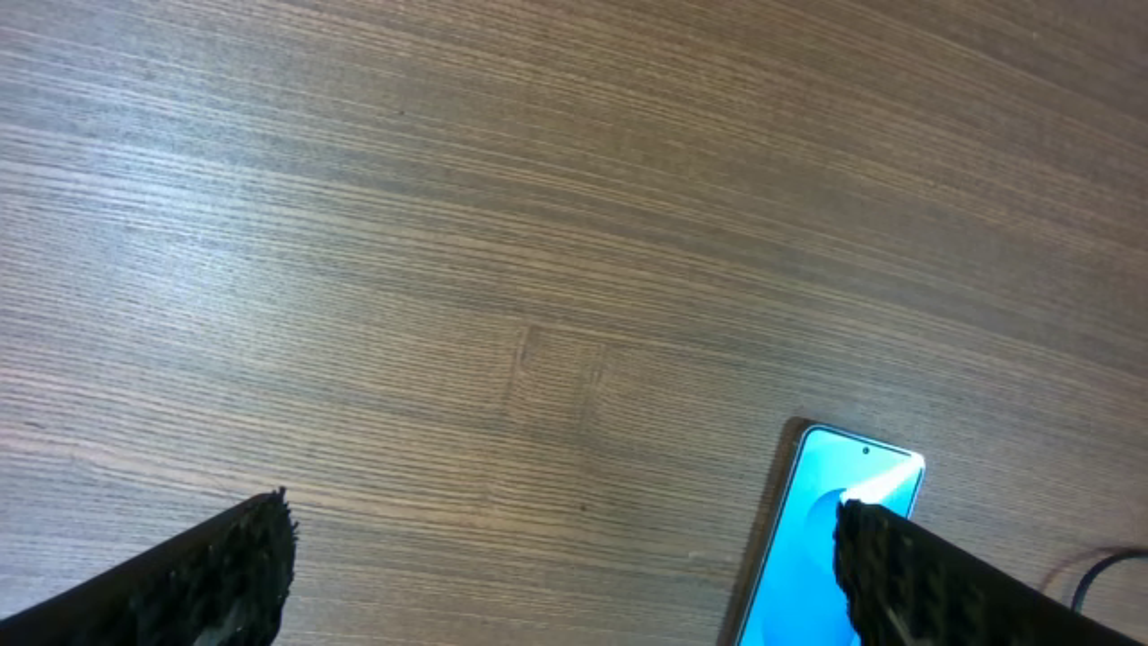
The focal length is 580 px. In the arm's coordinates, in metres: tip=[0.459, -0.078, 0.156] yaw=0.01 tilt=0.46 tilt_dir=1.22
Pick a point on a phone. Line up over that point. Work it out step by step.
Phone: at (851, 467)
Spot straight below the gripper: (507, 391)
Error right in the image ≈ 0.169 m
Error up in the image ≈ -0.041 m
Image right, in the arm's axes = (cos(yaw), sin(yaw)) = (cos(0.01), sin(0.01)) = (1.000, 0.010)
Image up, in the arm's axes = (-sin(yaw), cos(yaw)) = (-0.010, 1.000)
Move = error right × image right + error up × image up = 0.169 × (1.000, 0.010) + (-0.041) × (-0.010, 1.000) = (0.169, -0.039) m
New position = tip + move = (0.459, -0.078) + (0.169, -0.039) = (0.628, -0.117) m
Distance to move = √(0.169² + (-0.039)²) = 0.173 m
Lined up before moving (within 0.02 m)? 0.173 ≥ 0.02, so no
